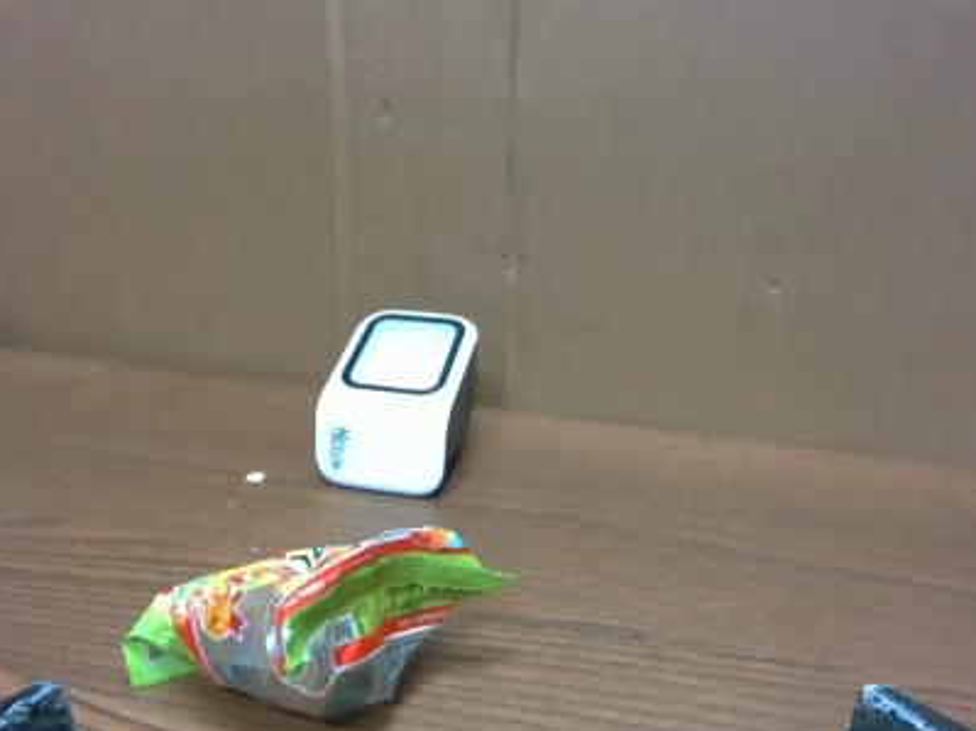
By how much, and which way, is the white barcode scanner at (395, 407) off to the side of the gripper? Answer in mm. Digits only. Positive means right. -41
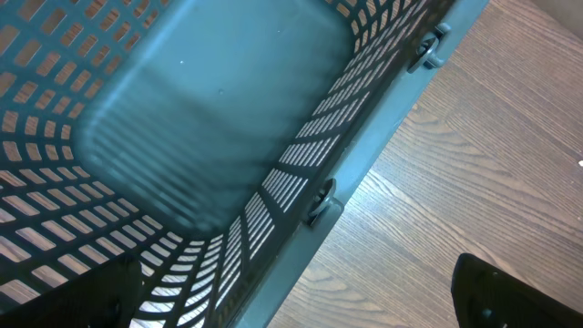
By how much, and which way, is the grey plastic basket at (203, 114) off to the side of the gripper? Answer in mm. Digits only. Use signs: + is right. -125
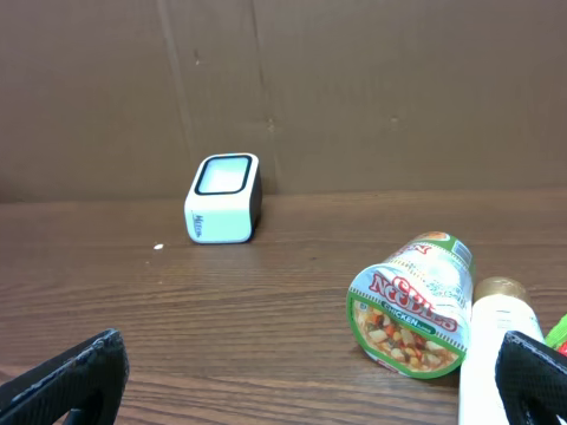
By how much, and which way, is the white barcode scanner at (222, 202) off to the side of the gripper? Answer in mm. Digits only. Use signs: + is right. -116
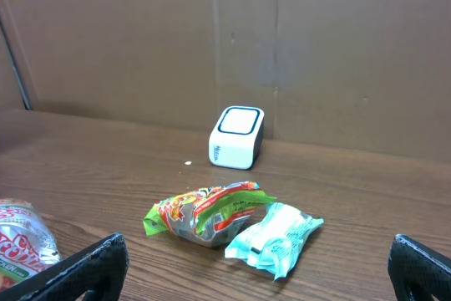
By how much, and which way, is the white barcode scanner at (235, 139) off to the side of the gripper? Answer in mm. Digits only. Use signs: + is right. -41
